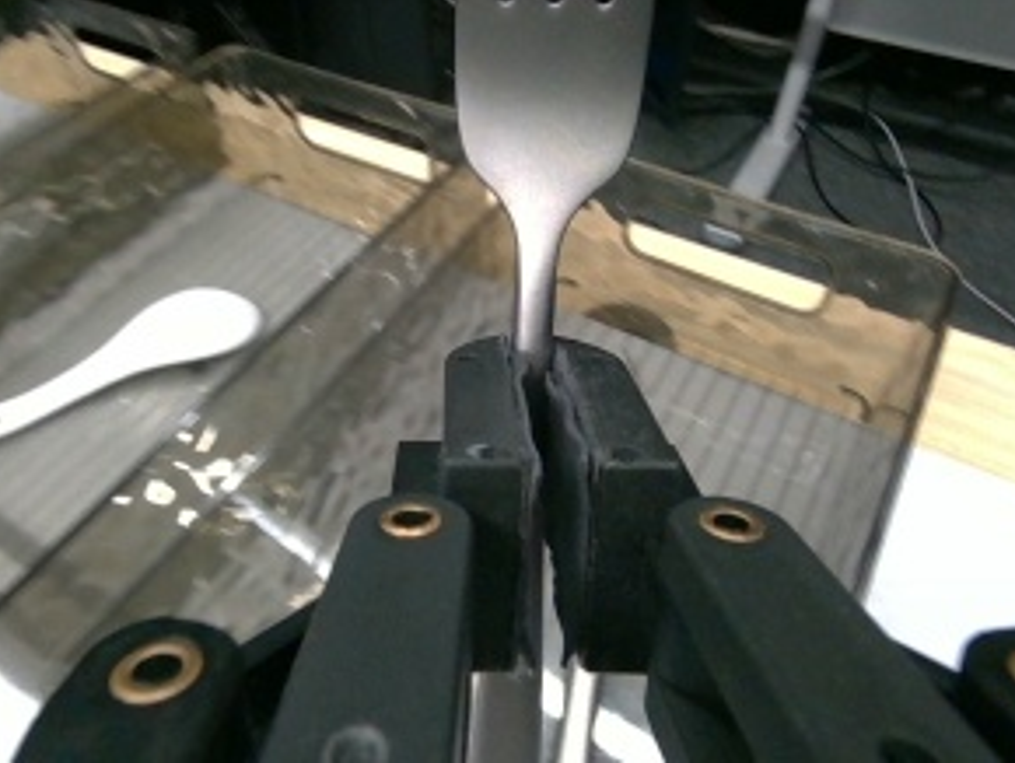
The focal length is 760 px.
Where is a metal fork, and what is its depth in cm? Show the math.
Location: (551, 54)
Endpoints: (467, 148), (628, 148)
Size in pixels = 628 - 467 = 161 px
True size: about 1.7 cm
Depth = focal length * true size / size in pixels = 760 * 1.7 / 161 = 8.0 cm
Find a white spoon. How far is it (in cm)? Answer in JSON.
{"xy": [201, 320], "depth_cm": 33.5}
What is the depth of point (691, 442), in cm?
29.7
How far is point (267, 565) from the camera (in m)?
0.242
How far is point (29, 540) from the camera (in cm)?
28.1
